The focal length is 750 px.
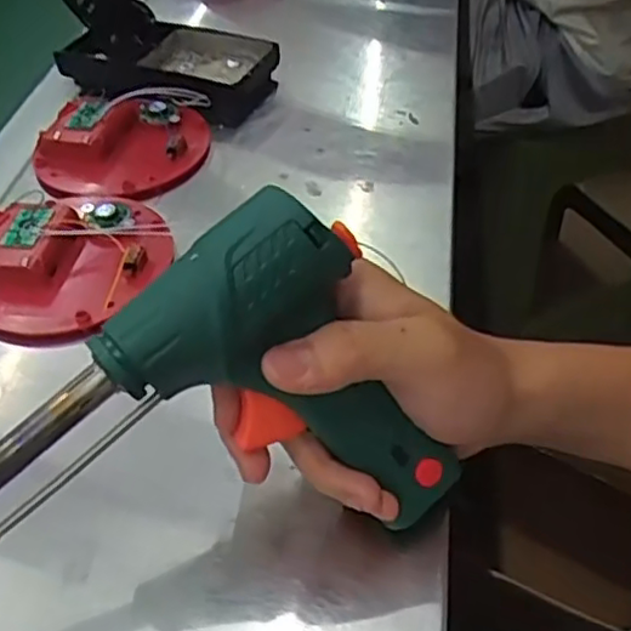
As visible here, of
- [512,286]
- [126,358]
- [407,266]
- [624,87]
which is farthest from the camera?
[512,286]

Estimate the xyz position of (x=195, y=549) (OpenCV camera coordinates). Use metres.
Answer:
(-0.068, 0.133, 0.426)

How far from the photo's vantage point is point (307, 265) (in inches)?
9.98

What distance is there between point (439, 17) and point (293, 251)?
1.208 meters

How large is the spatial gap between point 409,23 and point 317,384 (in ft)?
4.207

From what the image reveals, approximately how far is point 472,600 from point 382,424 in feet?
1.473

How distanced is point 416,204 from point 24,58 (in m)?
0.715

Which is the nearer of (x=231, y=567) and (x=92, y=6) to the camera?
(x=231, y=567)

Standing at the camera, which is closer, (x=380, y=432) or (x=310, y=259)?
(x=310, y=259)

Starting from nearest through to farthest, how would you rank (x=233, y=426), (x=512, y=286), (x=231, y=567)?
1. (x=233, y=426)
2. (x=231, y=567)
3. (x=512, y=286)

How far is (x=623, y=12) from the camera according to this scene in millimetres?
936

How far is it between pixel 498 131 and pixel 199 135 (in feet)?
1.906

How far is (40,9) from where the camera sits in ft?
2.987

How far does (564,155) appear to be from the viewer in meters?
1.115

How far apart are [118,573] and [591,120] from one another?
2.891 ft

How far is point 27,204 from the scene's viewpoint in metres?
0.466

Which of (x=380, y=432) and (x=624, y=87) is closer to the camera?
(x=380, y=432)

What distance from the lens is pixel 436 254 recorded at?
1.457ft

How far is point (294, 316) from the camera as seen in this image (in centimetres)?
25.6

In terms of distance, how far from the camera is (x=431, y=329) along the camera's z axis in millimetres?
272

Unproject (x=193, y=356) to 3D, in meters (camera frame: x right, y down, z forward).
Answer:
(-0.041, 0.014, 0.250)

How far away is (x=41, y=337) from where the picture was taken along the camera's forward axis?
40.8 centimetres

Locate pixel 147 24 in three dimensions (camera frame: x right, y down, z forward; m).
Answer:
(-0.140, -0.243, 0.630)
